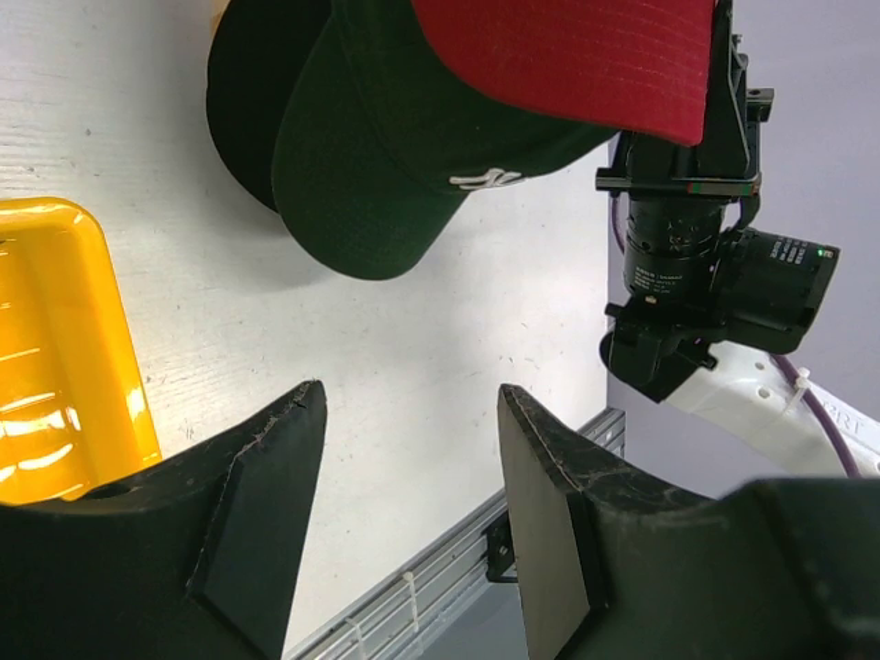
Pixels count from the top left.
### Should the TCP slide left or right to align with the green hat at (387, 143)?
left

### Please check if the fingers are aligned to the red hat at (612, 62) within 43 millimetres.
nope

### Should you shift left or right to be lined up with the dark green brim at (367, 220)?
left

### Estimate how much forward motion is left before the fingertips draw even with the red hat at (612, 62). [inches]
3.8 inches

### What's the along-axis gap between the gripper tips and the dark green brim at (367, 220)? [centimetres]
15.4 centimetres

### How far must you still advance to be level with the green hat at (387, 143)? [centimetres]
14.8 centimetres

